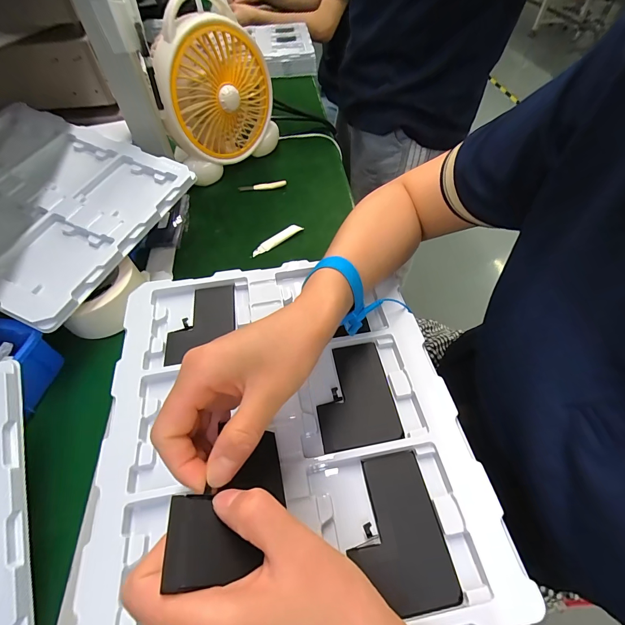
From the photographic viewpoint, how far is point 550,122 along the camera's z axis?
0.736ft

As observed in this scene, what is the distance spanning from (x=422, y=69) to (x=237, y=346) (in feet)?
2.01

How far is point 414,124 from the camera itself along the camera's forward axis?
631 mm

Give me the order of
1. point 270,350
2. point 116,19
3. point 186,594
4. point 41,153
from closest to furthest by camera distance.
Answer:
point 186,594
point 270,350
point 116,19
point 41,153

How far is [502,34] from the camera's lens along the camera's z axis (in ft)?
1.81

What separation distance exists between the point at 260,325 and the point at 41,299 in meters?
0.30

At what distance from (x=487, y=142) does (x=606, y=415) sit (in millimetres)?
218

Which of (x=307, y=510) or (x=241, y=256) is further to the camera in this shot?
(x=241, y=256)

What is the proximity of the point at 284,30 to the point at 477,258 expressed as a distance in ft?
3.02

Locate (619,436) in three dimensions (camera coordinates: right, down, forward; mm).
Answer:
(187, 76, 203)

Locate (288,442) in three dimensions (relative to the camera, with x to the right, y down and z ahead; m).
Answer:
(-0.019, 0.101, 0.259)

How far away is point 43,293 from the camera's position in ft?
1.22

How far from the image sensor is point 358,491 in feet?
0.80

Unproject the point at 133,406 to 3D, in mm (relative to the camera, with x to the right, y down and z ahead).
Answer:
(-150, 78, 279)

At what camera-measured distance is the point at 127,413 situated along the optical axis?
10.81 inches

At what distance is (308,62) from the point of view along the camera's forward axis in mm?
915

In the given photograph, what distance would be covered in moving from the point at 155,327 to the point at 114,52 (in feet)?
1.17

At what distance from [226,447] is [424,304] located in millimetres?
643

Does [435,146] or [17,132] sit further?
[435,146]

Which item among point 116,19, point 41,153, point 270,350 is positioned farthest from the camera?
point 41,153

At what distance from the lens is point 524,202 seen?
259 millimetres

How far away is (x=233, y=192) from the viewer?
0.61 m

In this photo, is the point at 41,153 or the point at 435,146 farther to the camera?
the point at 435,146
